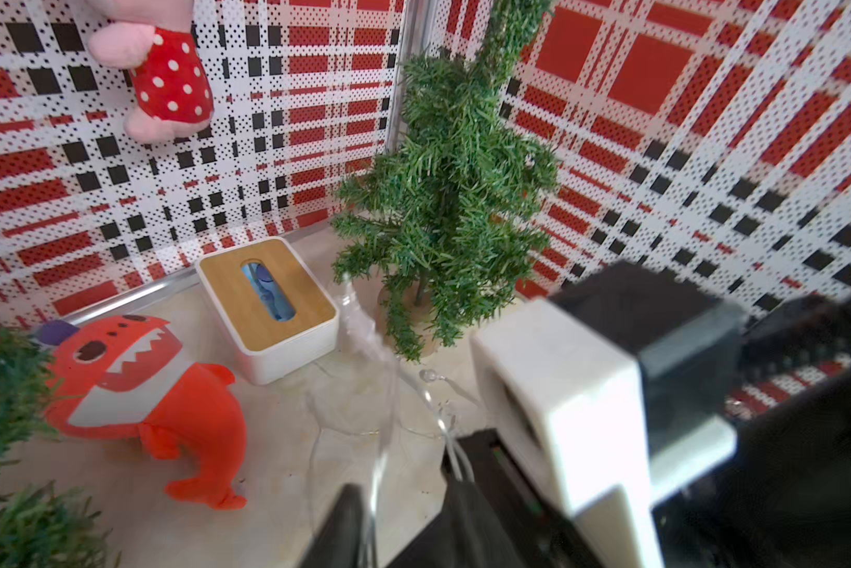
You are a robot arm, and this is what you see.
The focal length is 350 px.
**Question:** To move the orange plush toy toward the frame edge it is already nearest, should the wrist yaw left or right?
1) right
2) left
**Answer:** 1)

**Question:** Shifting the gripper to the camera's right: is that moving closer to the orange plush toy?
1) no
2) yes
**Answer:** 1)

